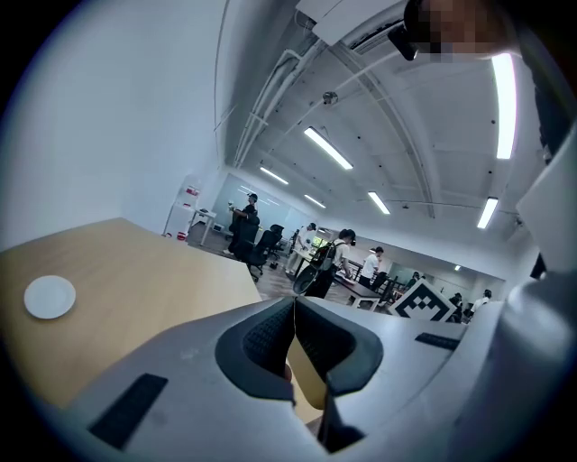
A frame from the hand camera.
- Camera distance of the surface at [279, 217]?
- 5.10 m.
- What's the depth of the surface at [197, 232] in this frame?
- 3.41 m.
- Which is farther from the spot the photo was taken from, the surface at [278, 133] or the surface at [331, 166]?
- The surface at [331, 166].
